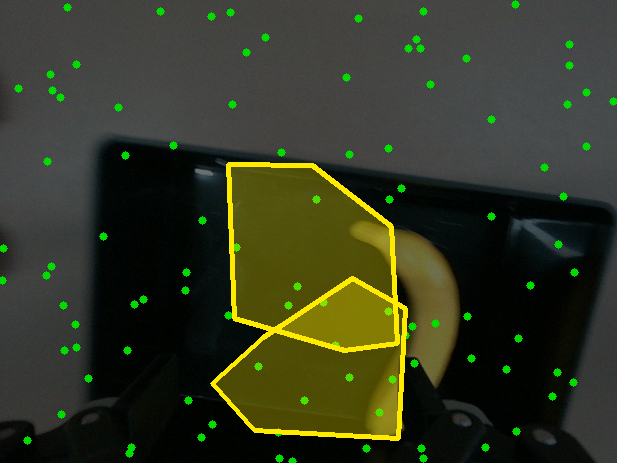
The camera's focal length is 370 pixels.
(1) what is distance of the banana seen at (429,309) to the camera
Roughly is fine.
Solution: 12 in
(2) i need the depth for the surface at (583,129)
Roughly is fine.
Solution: 12 in
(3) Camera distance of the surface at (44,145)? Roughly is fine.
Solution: 13 in
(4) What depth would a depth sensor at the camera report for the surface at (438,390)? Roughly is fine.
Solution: 14 in
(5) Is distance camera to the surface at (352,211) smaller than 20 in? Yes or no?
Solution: yes
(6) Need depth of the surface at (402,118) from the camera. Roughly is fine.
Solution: 12 in
